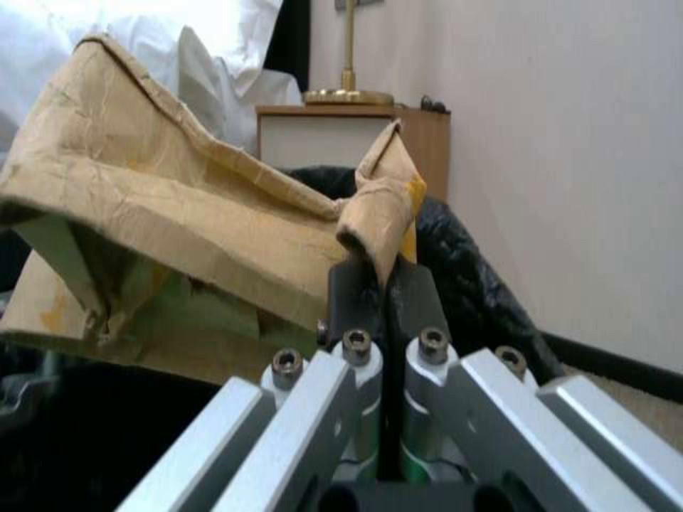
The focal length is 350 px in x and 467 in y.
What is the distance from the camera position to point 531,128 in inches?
32.37

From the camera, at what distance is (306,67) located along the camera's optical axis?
3.812 ft

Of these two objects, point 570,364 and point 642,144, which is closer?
point 642,144

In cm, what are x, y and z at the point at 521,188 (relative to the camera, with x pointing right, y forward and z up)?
(44.8, 85.3, 12.8)

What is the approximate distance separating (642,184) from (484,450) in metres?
0.897

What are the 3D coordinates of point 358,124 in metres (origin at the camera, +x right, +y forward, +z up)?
(0.036, 0.708, 0.203)

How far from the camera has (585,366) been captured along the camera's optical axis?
2.651ft

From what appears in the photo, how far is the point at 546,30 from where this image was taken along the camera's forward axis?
782 millimetres

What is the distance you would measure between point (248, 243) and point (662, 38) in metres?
0.922

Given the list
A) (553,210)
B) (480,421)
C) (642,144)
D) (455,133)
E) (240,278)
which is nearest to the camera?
(480,421)

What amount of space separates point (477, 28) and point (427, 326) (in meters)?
0.943

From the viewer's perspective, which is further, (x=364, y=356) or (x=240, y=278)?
(x=240, y=278)

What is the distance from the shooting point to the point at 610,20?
28.15 inches

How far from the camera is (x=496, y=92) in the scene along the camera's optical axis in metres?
0.858

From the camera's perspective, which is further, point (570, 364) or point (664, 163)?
point (570, 364)

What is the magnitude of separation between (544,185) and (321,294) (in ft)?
2.853

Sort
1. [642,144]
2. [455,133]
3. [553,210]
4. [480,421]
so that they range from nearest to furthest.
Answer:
[480,421] < [642,144] < [553,210] < [455,133]

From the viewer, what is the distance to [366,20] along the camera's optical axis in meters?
1.037

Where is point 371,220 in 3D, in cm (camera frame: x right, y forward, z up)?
(0.9, 10.7, 0.9)

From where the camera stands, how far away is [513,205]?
86.7 cm

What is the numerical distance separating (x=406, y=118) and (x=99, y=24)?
1.894 ft

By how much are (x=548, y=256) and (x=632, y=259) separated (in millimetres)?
158

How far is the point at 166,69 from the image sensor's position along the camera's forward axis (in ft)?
2.089
